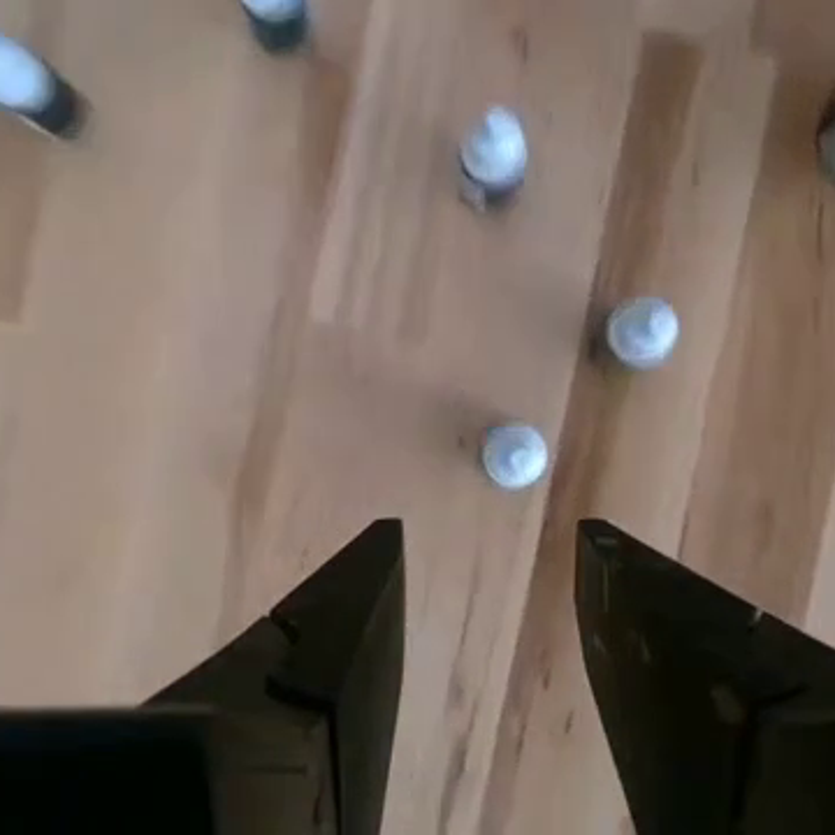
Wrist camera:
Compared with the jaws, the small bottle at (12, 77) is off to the left.
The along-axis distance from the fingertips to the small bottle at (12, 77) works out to 0.137 m.
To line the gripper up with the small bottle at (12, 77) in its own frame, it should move 0.128 m to the left and 0.072 m up.
